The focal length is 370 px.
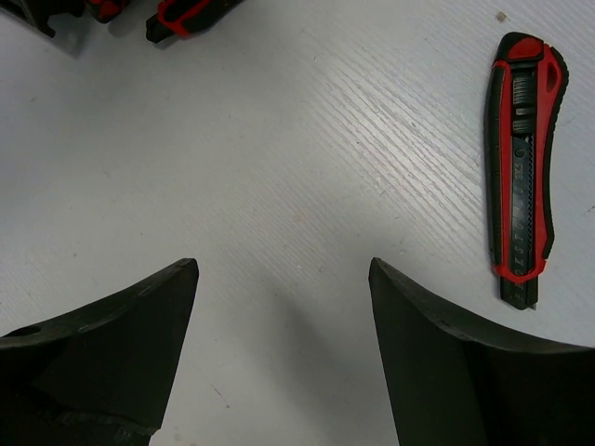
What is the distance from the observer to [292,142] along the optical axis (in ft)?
0.852

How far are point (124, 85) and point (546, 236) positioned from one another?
322 mm

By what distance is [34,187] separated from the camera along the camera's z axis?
1.067 feet

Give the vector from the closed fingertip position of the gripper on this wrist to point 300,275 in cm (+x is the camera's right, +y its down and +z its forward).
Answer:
(0.8, 1.7, 11.2)

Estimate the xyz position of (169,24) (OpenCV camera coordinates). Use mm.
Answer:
(-94, -150, 264)

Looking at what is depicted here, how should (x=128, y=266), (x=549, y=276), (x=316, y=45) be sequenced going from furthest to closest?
(x=128, y=266) → (x=316, y=45) → (x=549, y=276)

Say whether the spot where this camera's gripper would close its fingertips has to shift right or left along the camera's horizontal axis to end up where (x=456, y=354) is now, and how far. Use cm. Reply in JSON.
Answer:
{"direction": "right", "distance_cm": 3.7}

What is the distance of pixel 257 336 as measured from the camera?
0.272 m

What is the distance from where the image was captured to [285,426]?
269 mm

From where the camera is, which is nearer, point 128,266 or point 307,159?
point 307,159

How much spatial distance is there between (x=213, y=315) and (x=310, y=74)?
7.56 inches

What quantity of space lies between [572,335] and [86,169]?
1.233ft

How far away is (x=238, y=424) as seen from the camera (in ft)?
0.915

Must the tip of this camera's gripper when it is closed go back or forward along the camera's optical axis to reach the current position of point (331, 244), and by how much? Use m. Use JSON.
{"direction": "forward", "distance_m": 0.105}

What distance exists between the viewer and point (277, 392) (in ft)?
0.884

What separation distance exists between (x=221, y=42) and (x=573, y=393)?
29.2 centimetres

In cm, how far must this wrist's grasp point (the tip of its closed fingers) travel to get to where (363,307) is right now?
11.9

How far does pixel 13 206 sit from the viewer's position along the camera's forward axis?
333mm

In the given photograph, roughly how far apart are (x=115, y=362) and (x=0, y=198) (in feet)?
1.147

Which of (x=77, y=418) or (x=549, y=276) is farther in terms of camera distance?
(x=549, y=276)

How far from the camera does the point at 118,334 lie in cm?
8.6

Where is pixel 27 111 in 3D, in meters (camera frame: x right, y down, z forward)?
(-0.244, -0.106, 0.324)

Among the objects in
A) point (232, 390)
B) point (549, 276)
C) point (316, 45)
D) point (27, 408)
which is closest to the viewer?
point (27, 408)

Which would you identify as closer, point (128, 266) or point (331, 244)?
point (331, 244)

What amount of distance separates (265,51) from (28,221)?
0.860ft

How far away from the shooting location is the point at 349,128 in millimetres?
248

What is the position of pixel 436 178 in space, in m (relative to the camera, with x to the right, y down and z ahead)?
(0.090, -0.032, 0.235)
